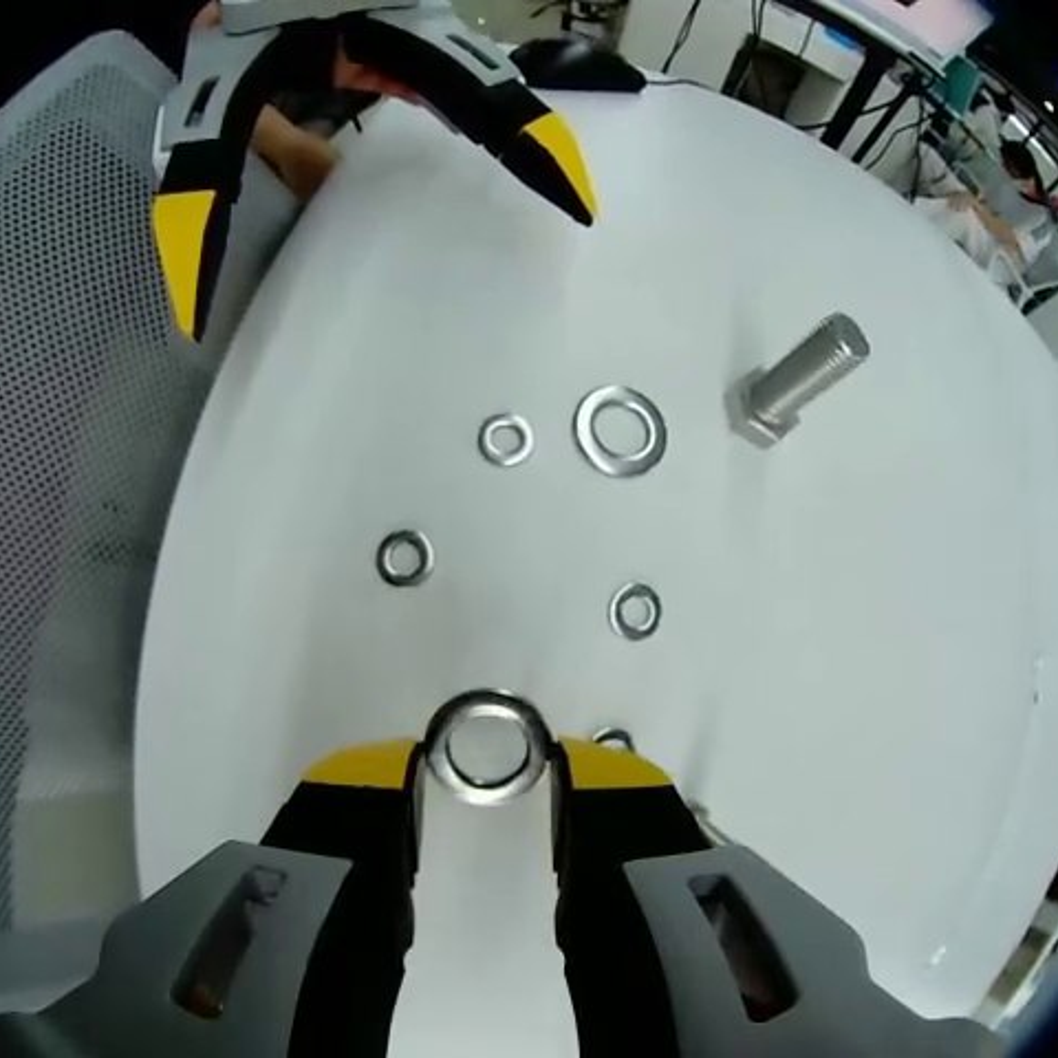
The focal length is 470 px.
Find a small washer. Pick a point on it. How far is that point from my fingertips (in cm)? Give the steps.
Where the fingertips would meet: pixel (481, 750), depth ≈ 12.5 cm
Small washer: pixel (400, 538), depth ≈ 15.7 cm
Ahead = object depth - fingertip depth = 15.7 - 12.5 = 3.2 cm
Right of the fingertips ≈ -2.7 cm
Down from the fingertips ≈ -6.1 cm
Total distance = √(ahead² + right² + down²) = √(3.2² + (-2.7)² + (-6.1)²) = 7.4 cm
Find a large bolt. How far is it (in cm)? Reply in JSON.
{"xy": [768, 402], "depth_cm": 14.4}
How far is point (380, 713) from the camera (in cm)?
14.8
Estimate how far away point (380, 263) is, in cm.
17.9
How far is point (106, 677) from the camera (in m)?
0.172
